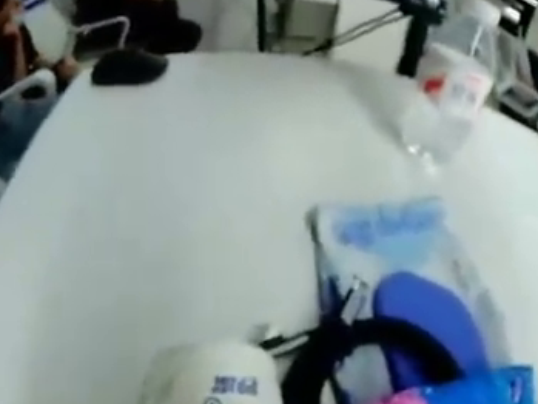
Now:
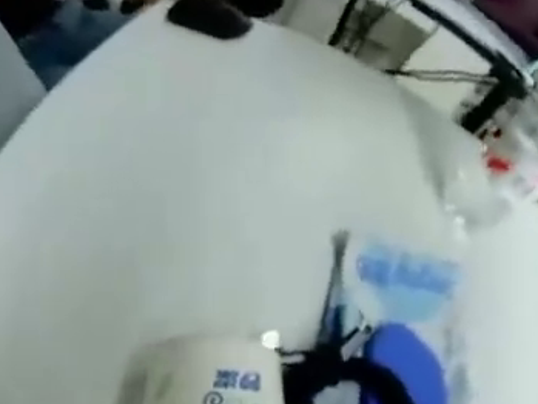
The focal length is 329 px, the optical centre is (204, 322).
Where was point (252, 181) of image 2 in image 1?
[210, 194]
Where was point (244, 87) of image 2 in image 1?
[179, 116]
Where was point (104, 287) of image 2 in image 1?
[100, 333]
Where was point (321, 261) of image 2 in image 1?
[300, 241]
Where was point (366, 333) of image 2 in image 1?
[362, 293]
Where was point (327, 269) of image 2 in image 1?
[309, 246]
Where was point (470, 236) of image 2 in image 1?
[442, 166]
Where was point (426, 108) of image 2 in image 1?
[359, 71]
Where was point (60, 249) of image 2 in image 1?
[54, 311]
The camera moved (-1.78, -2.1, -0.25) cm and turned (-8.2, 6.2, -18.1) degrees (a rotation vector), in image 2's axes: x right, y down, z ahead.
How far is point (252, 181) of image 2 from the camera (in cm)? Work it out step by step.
Match in image 1: (210, 194)
Lens distortion: too large to triangulate
Estimated depth ≈ 20.3 cm
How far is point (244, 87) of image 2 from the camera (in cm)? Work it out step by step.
Match in image 1: (179, 116)
Lens distortion: too large to triangulate
Estimated depth ≈ 22.9 cm
